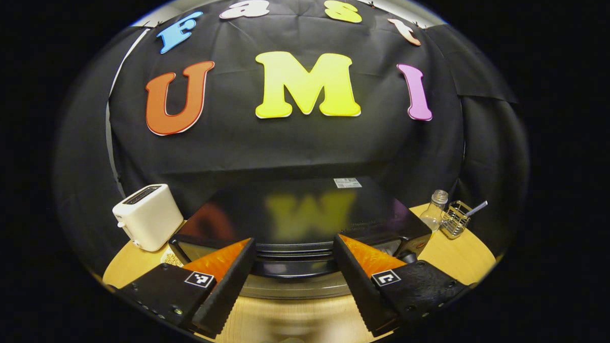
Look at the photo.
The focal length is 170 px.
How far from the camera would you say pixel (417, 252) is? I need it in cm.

The camera is 14.3cm from pixel (417, 252).

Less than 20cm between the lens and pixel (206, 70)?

No

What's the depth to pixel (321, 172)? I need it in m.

0.483m from the camera.

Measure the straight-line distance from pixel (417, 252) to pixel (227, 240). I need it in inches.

It's about 8.8in.

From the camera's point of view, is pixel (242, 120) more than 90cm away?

No

